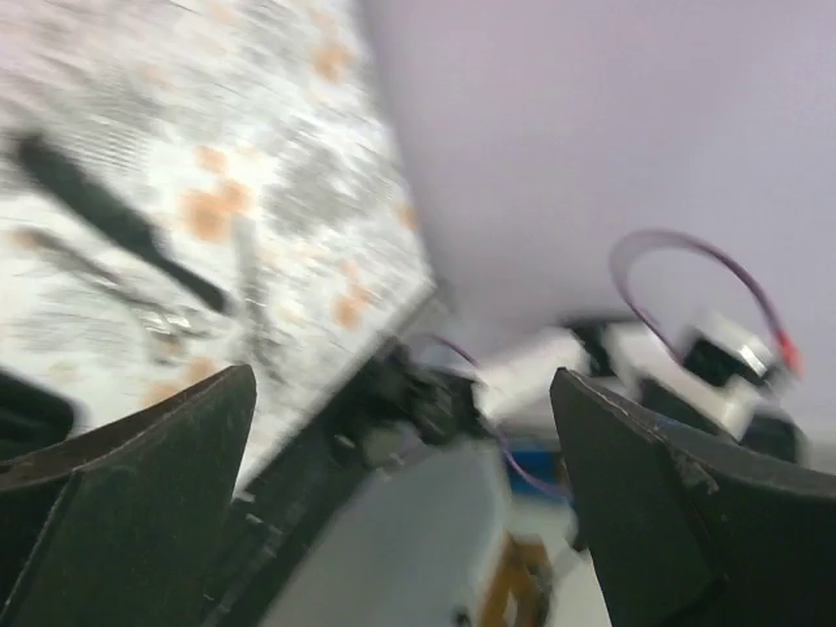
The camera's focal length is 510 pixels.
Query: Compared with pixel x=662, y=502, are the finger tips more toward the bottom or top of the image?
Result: The finger tips are closer to the top edge than pixel x=662, y=502.
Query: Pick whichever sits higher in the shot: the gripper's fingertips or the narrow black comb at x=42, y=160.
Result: The narrow black comb at x=42, y=160 is higher in the shot.
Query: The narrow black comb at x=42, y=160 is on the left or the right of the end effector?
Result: Left, no doubt.
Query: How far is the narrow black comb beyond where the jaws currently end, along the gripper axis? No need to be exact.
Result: Still 0.22 metres.
